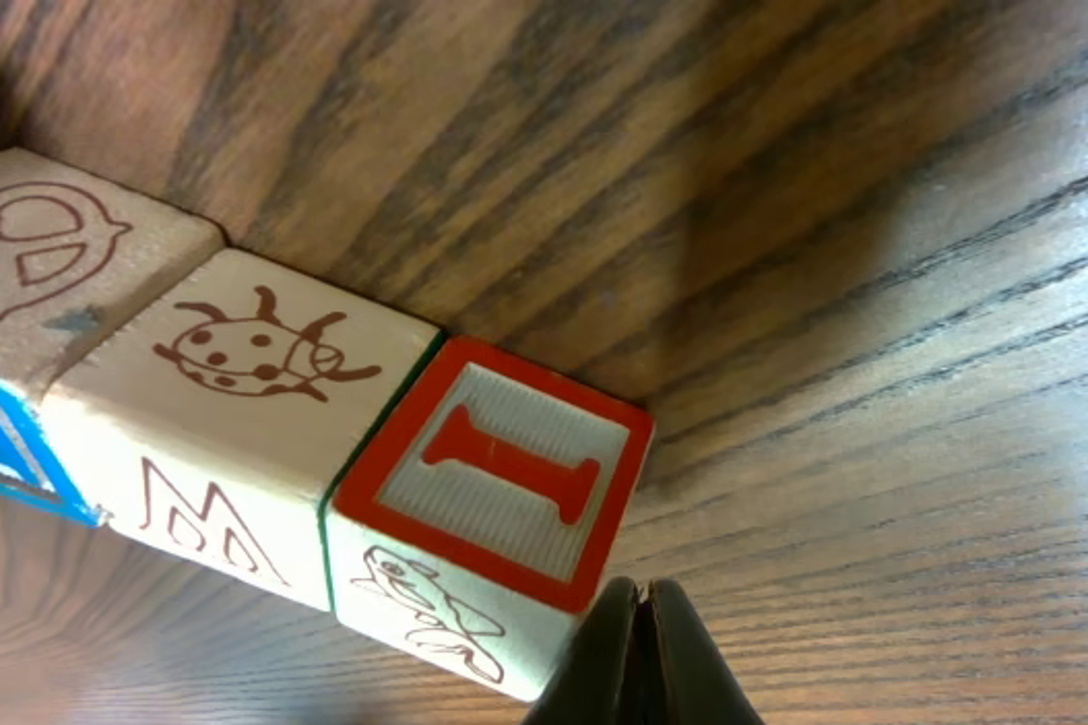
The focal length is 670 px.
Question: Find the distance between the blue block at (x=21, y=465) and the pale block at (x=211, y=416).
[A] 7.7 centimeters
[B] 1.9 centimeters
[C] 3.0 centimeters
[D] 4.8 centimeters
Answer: C

